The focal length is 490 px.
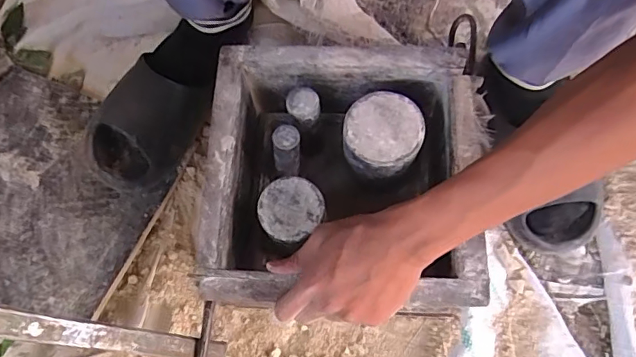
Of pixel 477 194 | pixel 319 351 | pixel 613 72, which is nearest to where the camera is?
pixel 613 72

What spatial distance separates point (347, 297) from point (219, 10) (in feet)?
0.967

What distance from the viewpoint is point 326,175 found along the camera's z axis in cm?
54.8

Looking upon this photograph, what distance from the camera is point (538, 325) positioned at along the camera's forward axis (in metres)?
0.508

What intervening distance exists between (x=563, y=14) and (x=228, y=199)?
309 millimetres

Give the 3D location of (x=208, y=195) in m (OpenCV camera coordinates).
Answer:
(-0.099, 0.015, 0.442)

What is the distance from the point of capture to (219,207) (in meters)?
0.439

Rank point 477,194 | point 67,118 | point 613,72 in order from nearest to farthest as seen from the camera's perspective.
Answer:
point 613,72 < point 477,194 < point 67,118

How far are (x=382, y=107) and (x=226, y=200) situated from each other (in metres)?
0.168

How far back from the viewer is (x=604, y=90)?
0.289 m

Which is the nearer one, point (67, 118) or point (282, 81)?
point (282, 81)

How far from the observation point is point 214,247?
1.404ft

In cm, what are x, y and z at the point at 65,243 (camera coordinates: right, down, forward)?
(-26.7, 6.9, 52.0)

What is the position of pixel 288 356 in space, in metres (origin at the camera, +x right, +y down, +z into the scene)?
(-0.030, 0.183, 0.504)

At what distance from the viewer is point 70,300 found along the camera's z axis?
0.498 metres

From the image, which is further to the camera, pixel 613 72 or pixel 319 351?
pixel 319 351

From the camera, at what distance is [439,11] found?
642 millimetres

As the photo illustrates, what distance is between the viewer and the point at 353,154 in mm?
457

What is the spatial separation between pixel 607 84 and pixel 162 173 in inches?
16.85

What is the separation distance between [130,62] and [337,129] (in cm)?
28.4

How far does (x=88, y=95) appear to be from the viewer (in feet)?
1.958

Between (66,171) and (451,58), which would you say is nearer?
(451,58)

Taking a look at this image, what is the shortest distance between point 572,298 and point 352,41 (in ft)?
1.218
